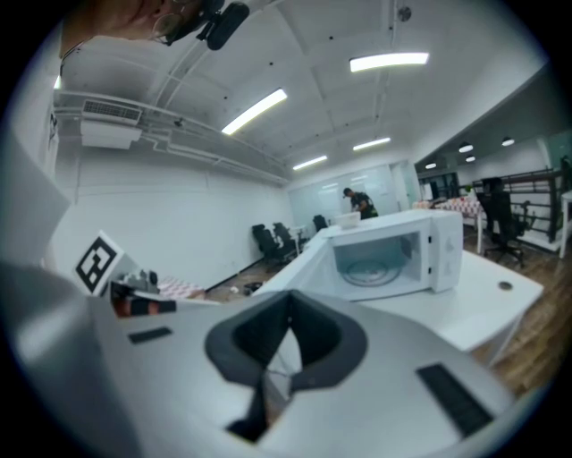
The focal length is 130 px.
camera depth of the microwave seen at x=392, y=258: 516 millimetres
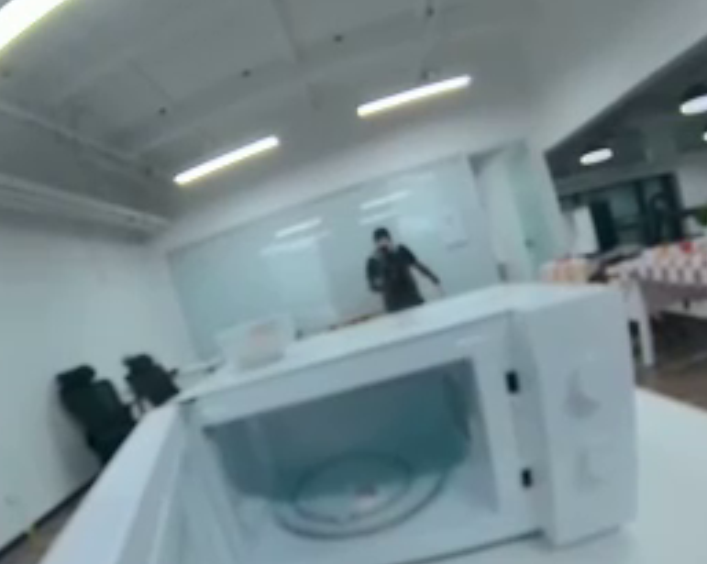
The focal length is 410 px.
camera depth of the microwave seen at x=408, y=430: 603 millimetres
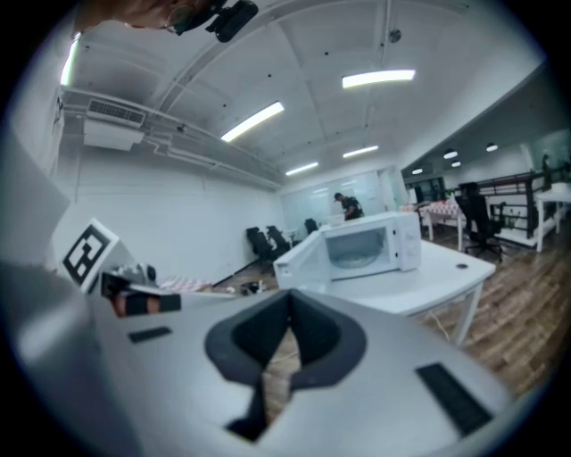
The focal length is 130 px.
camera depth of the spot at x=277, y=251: 3406 millimetres
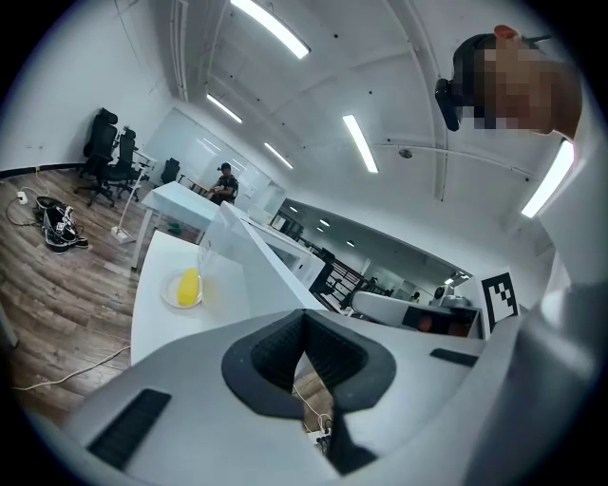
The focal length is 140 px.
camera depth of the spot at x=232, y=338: 64 millimetres
